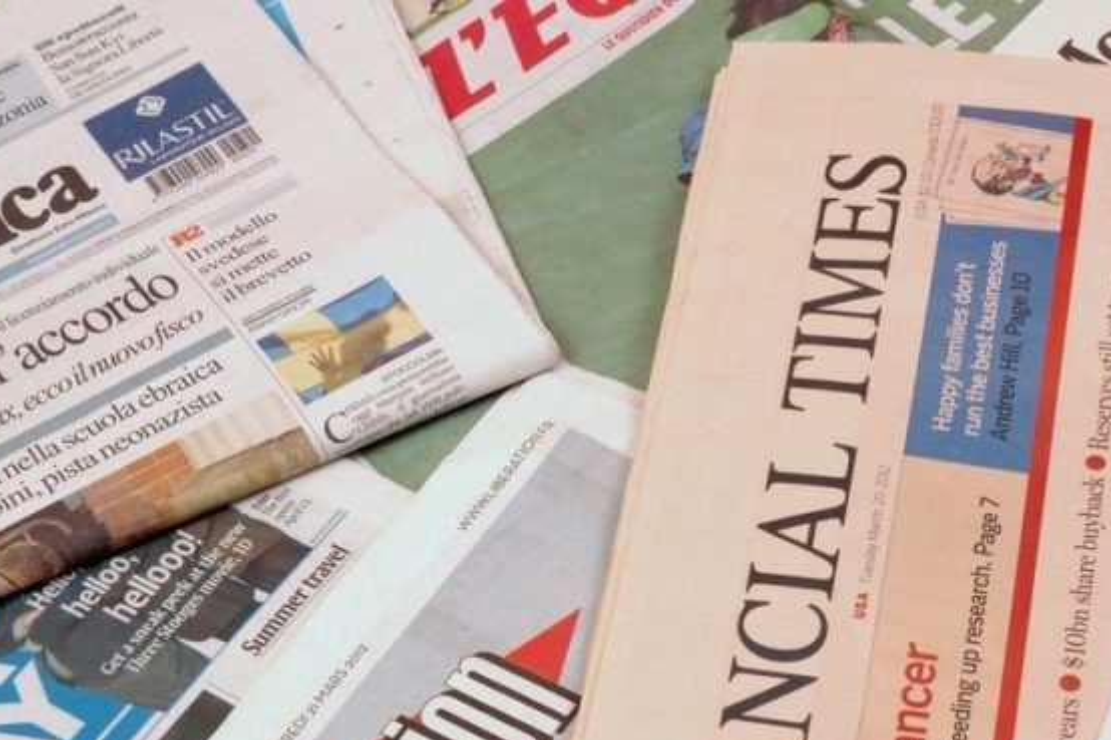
The barcode @ (201,161), length end to end (meters)? Reply in plain English.
It comes to about 0.039 m.

Work out how far the barcode @ (201,161) is from the camera's viewpoint. Give it in meters. Reply in plain English.
0.841 m from the camera.

